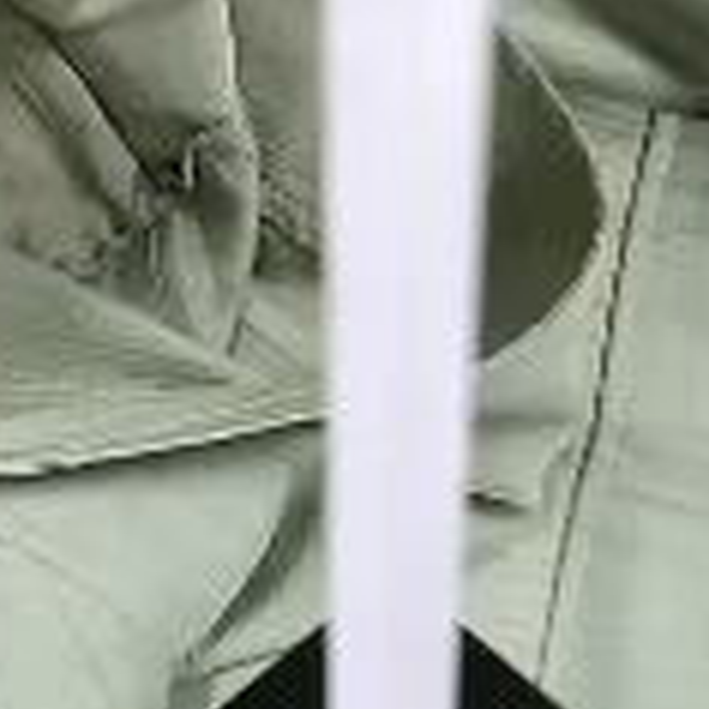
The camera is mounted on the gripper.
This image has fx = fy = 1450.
- Point (291, 237) vs point (153, 507): how much deeper into the scene is the first? Report lengths in centimeters.
- ~4.4 centimetres.
- distance camera point (249, 9)
Report lengths in centimeters.
- ~28.3 centimetres.
- Depth to point (87, 171), please. Report lengths in centimeters.
- ~28.0 centimetres.
- Give me the depth of point (543, 621). Report lengths in centimeters.
- ~28.7 centimetres.
- please estimate depth for point (687, 663)
Report lengths in centimeters.
- ~29.0 centimetres.
- Say the depth of point (525, 609). Report lengths in centimeters.
- ~28.7 centimetres.
